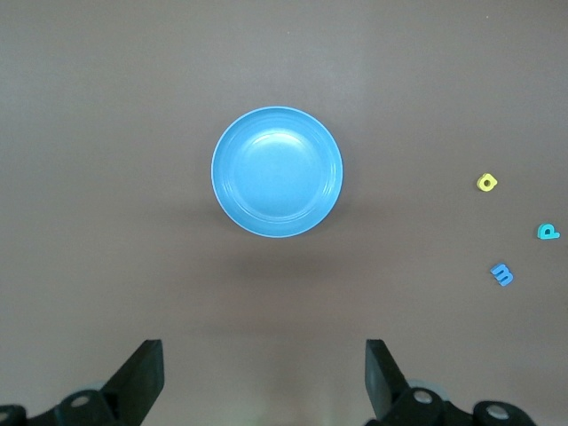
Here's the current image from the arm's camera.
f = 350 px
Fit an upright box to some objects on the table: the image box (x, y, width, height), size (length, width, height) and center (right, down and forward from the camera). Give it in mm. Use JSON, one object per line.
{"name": "blue plate", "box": [211, 106, 132, 132], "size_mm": [192, 191, 21], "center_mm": [-10, -61, 531]}

